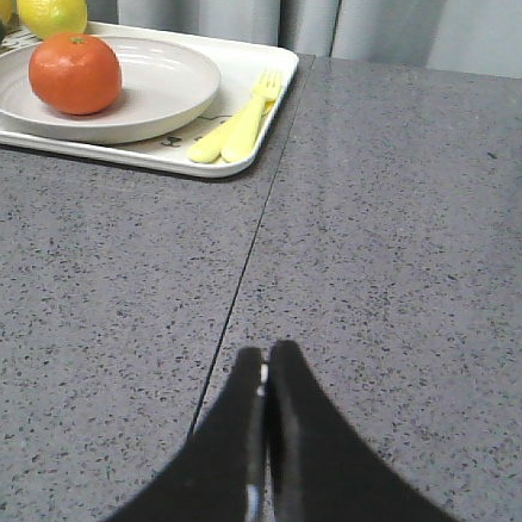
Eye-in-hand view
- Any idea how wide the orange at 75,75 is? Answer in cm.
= 6.9
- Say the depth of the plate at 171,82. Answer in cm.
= 55.8
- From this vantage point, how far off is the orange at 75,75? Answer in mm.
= 454
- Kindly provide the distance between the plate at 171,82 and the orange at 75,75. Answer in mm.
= 120
